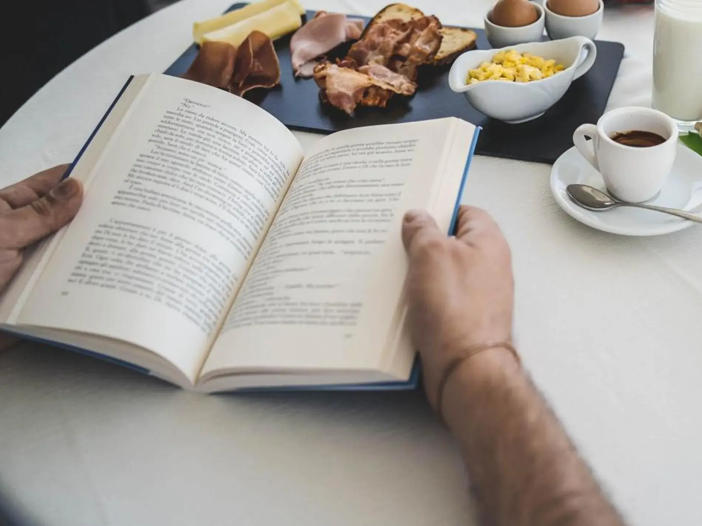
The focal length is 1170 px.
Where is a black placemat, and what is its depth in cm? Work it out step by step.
Pixel: (443, 106)
Edge pixels: (165, 73), (599, 112)
Apparent span = √((599 − 165)² + (112 − 73)²) = 436 px
Real span ≈ 39.2 cm
Depth = focal length × real span / apparent span = 1170 × 39.2 / 436 = 105.2 cm
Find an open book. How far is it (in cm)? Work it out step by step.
Pixel: (238, 243)
Edge pixels: (23, 266), (453, 217)
Apparent span = √((453 − 23)² + (266 − 217)²) = 433 px
Real span ≈ 29.9 cm
Depth = focal length × real span / apparent span = 1170 × 29.9 / 433 = 80.8 cm
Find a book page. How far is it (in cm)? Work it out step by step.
Pixel: (166, 222)
Edge pixels: (91, 332), (246, 101)
Apparent span = √((246 − 91)² + (332 − 101)²) = 278 px
Real span ≈ 19.5 cm
Depth = focal length × real span / apparent span = 1170 × 19.5 / 278 = 82.1 cm
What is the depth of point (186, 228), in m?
0.812
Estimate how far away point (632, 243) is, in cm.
88.6
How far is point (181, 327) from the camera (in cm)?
76.2
